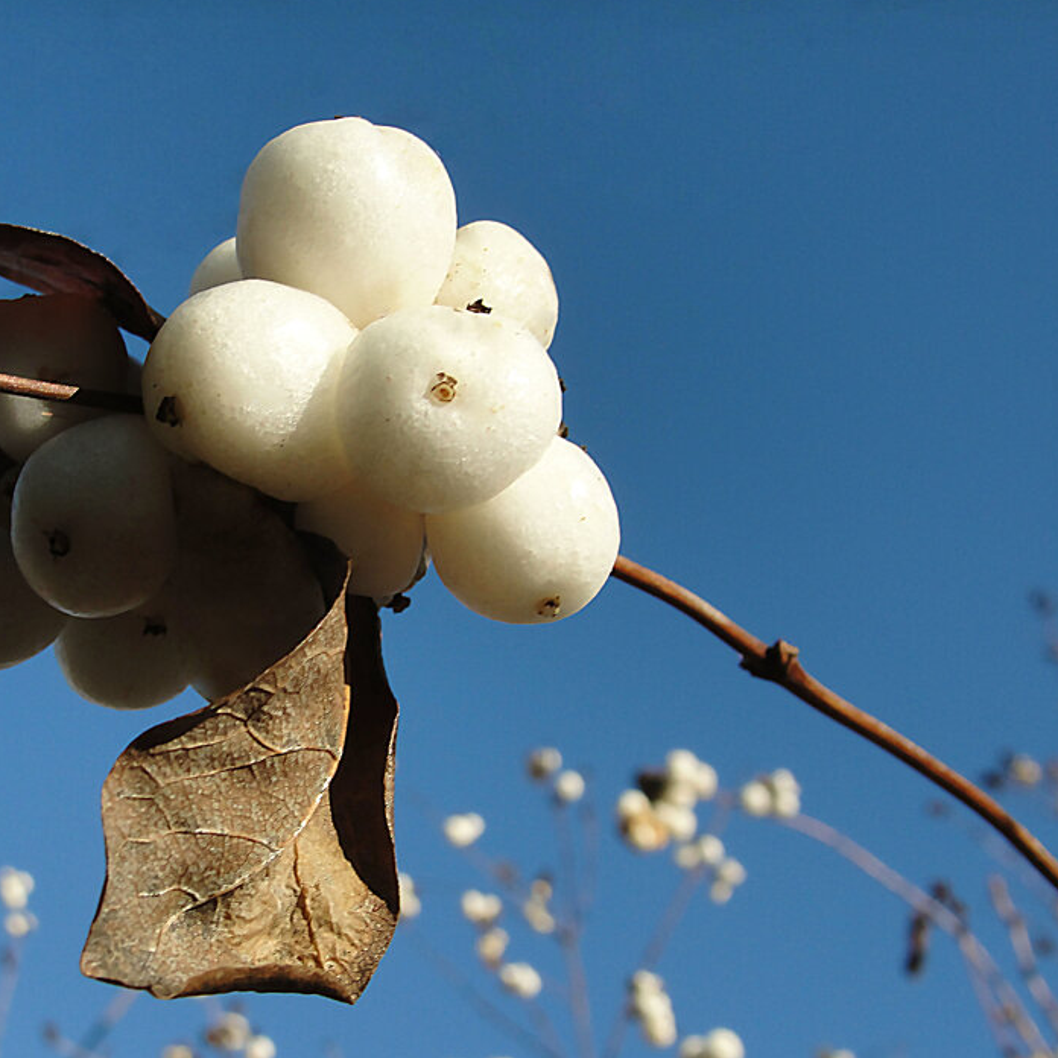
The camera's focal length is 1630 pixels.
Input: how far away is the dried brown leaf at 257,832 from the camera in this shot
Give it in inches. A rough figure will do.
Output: Approx. 3 inches
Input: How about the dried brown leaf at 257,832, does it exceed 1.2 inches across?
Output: No
